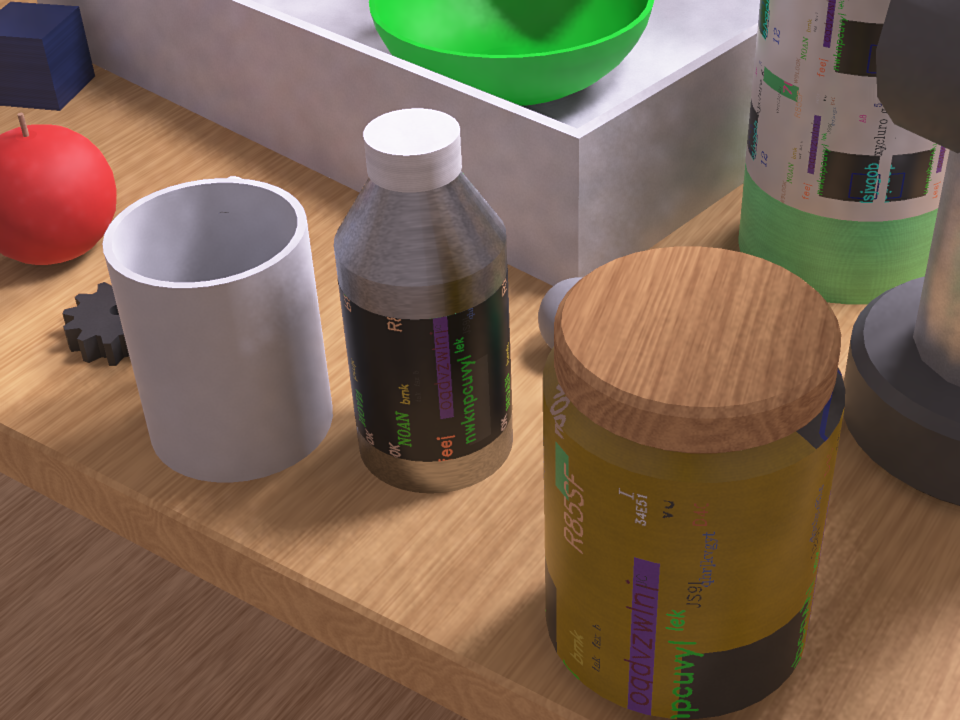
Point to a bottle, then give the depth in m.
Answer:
(425, 310), 0.430 m

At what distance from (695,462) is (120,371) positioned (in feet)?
0.934

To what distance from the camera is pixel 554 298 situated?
1.708 feet

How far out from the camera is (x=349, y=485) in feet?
1.588

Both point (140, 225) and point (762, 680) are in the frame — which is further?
point (140, 225)

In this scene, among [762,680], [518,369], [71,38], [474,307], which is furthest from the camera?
[71,38]

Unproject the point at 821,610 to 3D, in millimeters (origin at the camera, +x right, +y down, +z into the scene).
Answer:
(108, 79, 430)

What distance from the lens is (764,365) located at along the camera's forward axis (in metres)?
0.338

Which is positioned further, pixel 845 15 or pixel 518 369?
pixel 518 369

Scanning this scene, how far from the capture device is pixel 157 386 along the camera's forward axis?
0.468m

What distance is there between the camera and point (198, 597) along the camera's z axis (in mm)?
1613

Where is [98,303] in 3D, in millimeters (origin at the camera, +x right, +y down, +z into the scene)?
(-157, -23, 559)

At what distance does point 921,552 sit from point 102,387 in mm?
310

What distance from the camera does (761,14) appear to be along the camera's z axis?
1.723ft

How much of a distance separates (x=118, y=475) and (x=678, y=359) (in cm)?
23.9

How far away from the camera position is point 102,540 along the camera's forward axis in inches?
66.71

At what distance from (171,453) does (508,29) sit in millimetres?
366

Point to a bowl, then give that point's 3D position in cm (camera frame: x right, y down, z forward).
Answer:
[514, 37], at (1.9, -17.8, 75.2)

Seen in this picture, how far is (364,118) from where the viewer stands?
61.2 centimetres
